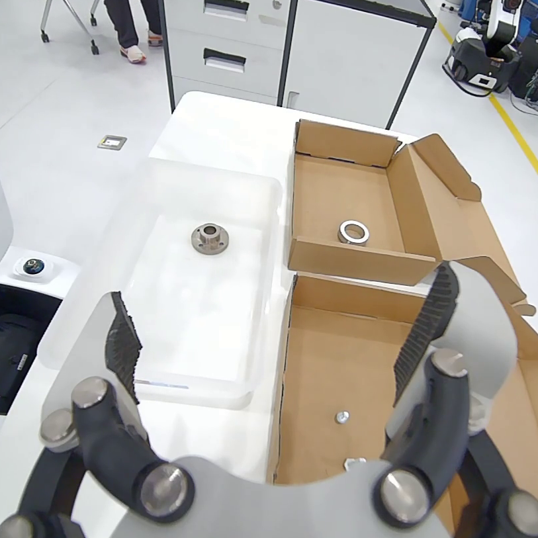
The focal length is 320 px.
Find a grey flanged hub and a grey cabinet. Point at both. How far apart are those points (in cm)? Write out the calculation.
Grey flanged hub: at (209, 236), depth: about 46.2 cm
Grey cabinet: at (304, 38), depth: about 86.5 cm
Offset across the image: about 63.5 cm
Depth offset = 86.5 - 46.2 = 40.3 cm
Straight-line distance = sqrt(offset across the image^2 + depth offset^2) = sqrt(63.5^2 + 40.3^2) = 75.2 cm
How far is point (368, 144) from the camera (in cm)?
64.0
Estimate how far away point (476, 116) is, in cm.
261.7
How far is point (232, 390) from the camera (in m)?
0.367
